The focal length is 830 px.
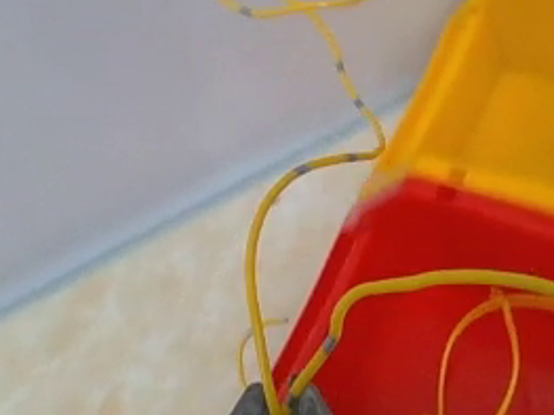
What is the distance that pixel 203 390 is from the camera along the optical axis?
388 millimetres

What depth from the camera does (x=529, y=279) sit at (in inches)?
12.18

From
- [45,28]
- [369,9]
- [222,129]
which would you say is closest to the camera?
[45,28]

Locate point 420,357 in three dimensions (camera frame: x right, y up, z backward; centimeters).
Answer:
(6.3, -6.6, -35.9)

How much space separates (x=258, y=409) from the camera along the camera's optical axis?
4.94 inches

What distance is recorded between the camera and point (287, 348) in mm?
345

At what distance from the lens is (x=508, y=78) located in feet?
1.360

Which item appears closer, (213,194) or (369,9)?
(369,9)

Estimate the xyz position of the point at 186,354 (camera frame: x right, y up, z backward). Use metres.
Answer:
(-0.044, -0.072, -0.401)

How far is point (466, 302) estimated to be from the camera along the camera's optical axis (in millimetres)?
365

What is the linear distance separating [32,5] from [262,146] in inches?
5.76

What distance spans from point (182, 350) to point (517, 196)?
18.5 cm

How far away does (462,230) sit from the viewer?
31.6 cm

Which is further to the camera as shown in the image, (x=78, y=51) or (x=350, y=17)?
(x=350, y=17)

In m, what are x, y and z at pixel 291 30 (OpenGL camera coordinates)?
(0.007, 0.081, -0.393)

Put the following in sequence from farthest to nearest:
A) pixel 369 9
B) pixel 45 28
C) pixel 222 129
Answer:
pixel 222 129
pixel 369 9
pixel 45 28

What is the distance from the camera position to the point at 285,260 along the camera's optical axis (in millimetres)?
410

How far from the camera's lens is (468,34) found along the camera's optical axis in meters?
0.384

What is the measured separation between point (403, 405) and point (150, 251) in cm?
16.3

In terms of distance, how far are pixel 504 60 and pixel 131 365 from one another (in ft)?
0.781

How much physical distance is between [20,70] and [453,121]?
0.194m

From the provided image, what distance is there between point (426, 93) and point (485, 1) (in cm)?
5.1
